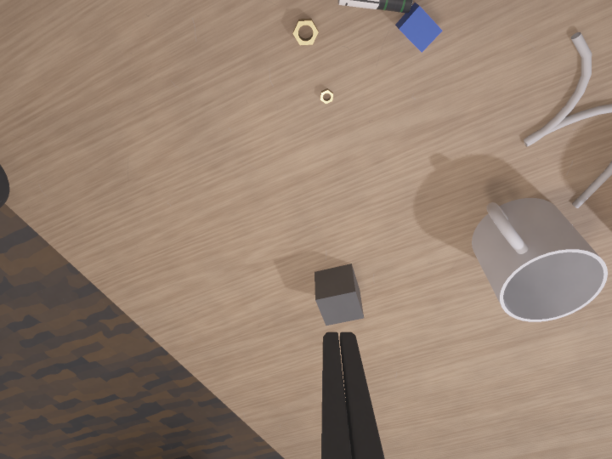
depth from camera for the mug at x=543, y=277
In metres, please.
Its depth is about 0.420 metres.
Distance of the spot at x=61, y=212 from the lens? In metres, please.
Somewhere near 0.404 metres.
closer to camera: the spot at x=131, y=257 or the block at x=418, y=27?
the block at x=418, y=27
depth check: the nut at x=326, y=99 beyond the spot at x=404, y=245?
No.
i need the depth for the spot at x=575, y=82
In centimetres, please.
The camera is 33.1 centimetres from the spot at x=575, y=82.
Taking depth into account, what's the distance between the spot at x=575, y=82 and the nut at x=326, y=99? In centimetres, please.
roughly 19.9 centimetres
